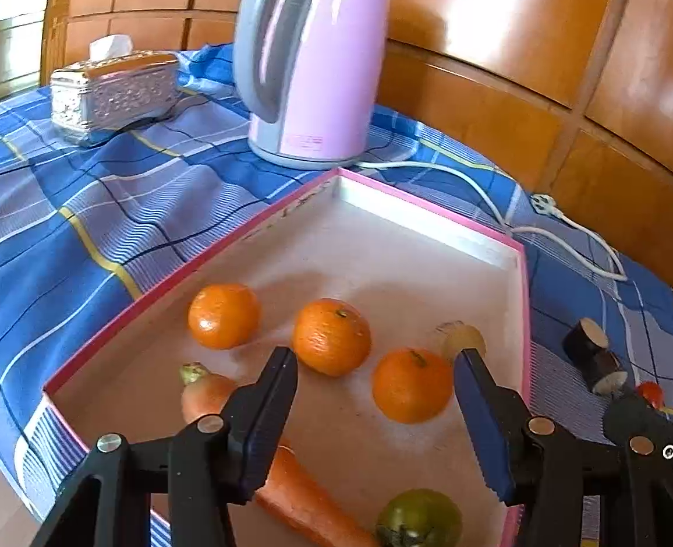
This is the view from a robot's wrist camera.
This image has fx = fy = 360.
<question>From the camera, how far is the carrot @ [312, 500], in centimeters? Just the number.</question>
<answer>11</answer>
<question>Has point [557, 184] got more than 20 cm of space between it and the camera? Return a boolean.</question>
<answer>true</answer>
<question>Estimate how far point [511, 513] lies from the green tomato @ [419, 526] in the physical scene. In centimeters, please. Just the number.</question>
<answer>4</answer>
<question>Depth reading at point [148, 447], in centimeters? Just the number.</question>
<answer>7</answer>
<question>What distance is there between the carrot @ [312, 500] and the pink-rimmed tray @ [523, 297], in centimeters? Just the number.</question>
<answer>19</answer>
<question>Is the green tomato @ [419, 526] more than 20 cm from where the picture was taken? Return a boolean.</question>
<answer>false</answer>
